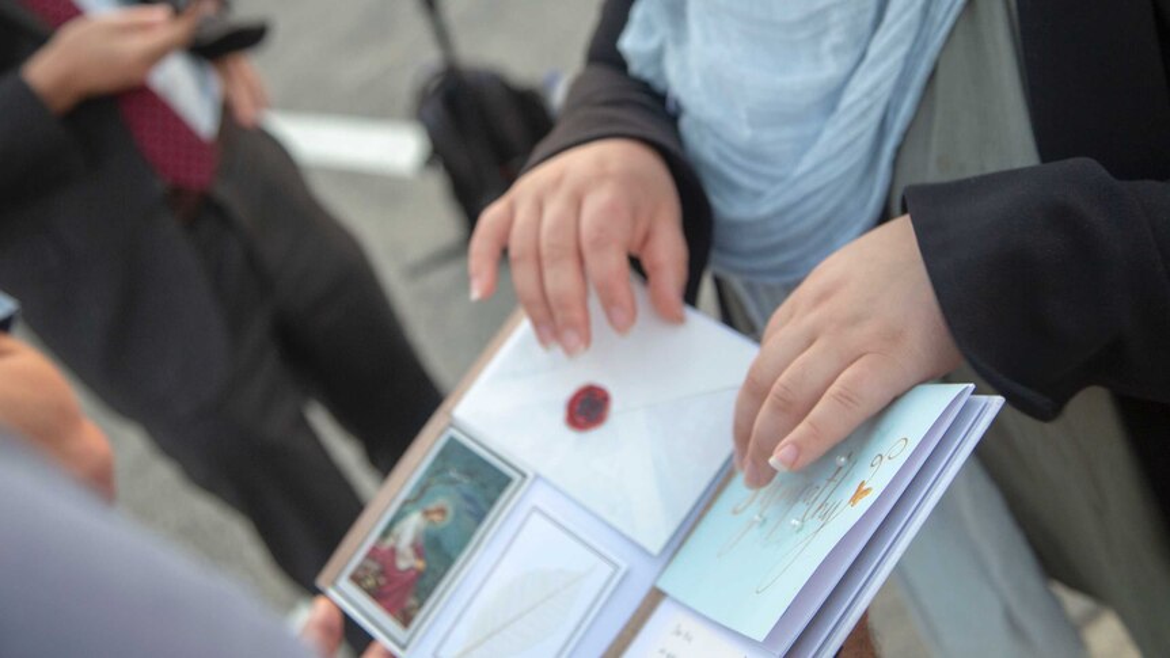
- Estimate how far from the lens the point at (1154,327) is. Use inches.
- Roughly 48.5 inches.
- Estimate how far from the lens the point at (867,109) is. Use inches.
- Roughly 55.0 inches.
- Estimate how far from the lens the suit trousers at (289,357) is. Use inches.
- Roughly 96.9 inches.
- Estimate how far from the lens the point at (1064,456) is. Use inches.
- Roughly 56.8 inches.
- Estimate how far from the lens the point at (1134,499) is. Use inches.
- Roughly 54.9 inches.
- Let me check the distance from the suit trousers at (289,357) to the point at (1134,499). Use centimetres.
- They're about 142.8 centimetres apart.
